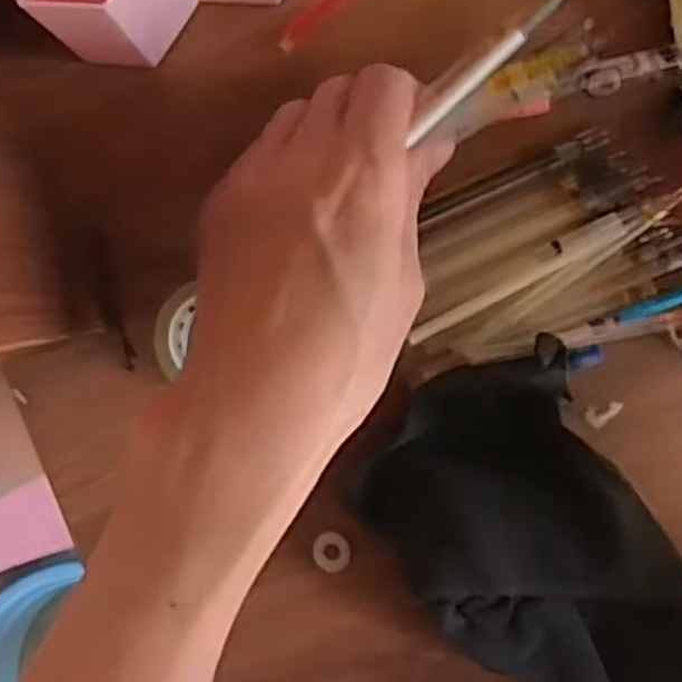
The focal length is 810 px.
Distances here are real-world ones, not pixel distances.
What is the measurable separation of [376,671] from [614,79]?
237mm

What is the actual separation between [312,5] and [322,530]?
20.9 cm

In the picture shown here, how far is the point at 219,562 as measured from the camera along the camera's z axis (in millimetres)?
230

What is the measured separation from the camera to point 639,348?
1.071 ft

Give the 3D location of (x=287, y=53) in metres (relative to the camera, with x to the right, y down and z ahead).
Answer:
(-0.022, -0.118, 0.322)

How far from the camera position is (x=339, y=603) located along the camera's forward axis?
0.330 meters

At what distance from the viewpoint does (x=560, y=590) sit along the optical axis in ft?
1.006

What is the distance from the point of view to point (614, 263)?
1.035ft

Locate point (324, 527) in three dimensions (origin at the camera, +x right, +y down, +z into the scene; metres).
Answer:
(-0.008, 0.071, 0.328)

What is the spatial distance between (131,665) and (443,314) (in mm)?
162

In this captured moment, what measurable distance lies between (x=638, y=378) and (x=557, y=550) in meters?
0.072

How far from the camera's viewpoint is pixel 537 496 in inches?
12.01

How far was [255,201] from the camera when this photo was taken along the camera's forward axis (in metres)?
0.246

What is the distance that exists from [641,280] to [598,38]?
0.093m

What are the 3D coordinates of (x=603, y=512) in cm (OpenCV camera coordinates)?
(8.9, 5.7, 30.7)

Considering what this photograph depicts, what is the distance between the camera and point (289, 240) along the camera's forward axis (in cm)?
23.8

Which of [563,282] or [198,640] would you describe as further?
[563,282]

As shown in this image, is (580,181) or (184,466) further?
(580,181)

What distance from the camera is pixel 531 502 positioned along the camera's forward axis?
1.000 ft

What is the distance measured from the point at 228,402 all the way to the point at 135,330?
113 millimetres

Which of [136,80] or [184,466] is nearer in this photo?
[184,466]
